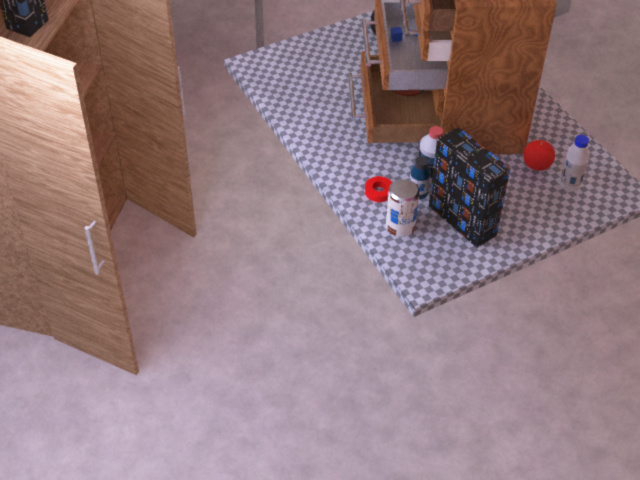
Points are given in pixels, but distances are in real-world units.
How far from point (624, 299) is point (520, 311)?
1.032ft

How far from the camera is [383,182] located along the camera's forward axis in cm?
245.4

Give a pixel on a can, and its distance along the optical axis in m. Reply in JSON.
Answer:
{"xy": [402, 208], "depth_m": 2.295}

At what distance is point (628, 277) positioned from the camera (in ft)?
10.459

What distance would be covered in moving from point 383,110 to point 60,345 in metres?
1.142

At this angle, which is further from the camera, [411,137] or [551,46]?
[551,46]

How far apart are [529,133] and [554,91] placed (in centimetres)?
121.9

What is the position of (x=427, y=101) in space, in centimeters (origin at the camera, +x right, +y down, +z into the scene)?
(26.5, -34.2, 263.9)

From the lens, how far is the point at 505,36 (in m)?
2.284

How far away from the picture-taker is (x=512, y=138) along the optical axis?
250.9 centimetres

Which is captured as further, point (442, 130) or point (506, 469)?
point (506, 469)

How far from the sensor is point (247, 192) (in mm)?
3403

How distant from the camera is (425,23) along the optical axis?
228.3 centimetres

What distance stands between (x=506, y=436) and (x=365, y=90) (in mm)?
990

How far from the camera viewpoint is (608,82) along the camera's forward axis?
3.781m

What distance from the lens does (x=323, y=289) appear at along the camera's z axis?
10.316 ft

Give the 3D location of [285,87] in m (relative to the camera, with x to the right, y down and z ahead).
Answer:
(-0.087, -0.385, 2.700)

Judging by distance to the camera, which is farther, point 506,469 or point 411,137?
point 506,469
